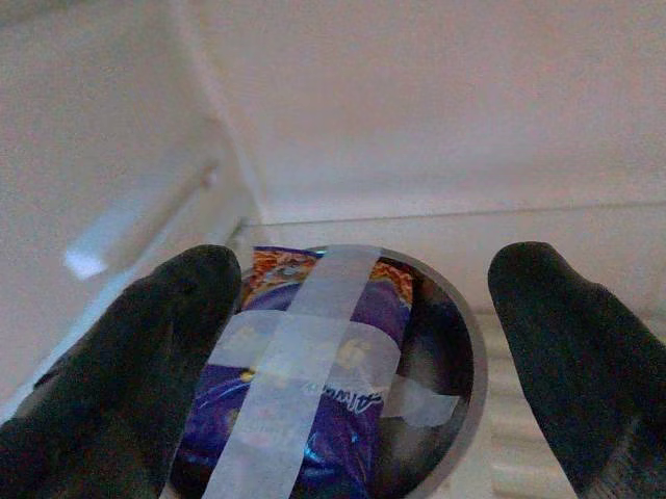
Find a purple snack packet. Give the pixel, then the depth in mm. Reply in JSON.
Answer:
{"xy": [311, 416], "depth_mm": 159}

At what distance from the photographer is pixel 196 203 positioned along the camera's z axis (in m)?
0.273

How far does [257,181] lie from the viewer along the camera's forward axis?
31.8 centimetres

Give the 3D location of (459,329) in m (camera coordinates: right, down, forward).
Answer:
(0.056, 0.037, 0.188)

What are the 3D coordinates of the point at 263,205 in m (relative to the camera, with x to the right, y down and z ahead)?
(-0.055, -0.032, 0.332)

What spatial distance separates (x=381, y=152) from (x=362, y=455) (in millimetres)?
190

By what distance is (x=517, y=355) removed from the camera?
0.089 meters

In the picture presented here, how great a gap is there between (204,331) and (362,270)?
139mm

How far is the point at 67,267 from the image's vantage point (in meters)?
0.189

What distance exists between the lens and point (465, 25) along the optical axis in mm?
218

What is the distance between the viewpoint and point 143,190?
0.754 ft

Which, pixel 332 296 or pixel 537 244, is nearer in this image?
pixel 537 244

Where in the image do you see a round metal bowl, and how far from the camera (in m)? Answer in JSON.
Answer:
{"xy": [458, 343], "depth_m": 0.184}

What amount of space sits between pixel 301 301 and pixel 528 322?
0.435 ft

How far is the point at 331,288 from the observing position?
0.684ft

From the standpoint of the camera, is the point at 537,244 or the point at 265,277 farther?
the point at 265,277

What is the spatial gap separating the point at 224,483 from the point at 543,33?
0.248 metres

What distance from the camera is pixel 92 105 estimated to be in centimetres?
19.9

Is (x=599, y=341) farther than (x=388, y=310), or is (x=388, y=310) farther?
(x=388, y=310)
